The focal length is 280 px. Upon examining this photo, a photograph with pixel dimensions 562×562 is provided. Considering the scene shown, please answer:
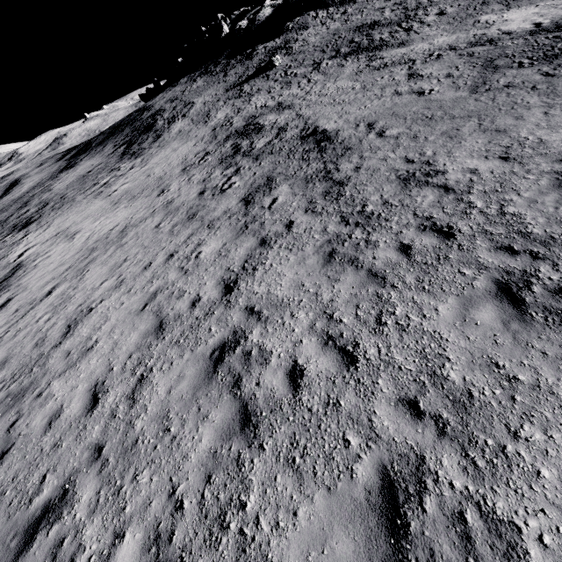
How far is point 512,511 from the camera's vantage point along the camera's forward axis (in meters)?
3.14

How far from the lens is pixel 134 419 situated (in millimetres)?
5738

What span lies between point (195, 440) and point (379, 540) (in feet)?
10.4

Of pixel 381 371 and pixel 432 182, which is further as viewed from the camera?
pixel 432 182

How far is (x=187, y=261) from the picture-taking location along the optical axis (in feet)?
33.5

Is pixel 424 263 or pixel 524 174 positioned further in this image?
pixel 524 174

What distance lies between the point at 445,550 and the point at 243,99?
38075 millimetres

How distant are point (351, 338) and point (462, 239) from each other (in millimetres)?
3691

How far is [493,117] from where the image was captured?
10.9 meters

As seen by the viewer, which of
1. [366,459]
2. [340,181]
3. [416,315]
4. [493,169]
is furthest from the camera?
[340,181]

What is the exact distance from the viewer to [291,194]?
11586 millimetres

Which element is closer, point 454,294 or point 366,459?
point 366,459

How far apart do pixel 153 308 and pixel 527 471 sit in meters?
8.73

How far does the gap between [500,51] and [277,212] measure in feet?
55.6

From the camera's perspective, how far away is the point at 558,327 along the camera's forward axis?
4441mm

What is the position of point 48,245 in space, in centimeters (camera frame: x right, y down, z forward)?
(-1488, -228, 1800)

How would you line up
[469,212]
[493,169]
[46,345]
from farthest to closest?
1. [46,345]
2. [493,169]
3. [469,212]

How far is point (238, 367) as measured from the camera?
5.87 metres

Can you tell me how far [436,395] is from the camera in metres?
4.27

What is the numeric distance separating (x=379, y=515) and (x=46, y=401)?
7924 mm

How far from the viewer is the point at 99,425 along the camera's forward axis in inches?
233

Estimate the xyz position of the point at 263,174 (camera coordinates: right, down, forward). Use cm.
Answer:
(-89, -556, 1463)

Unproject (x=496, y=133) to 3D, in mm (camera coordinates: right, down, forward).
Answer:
(7594, -5212, 9898)
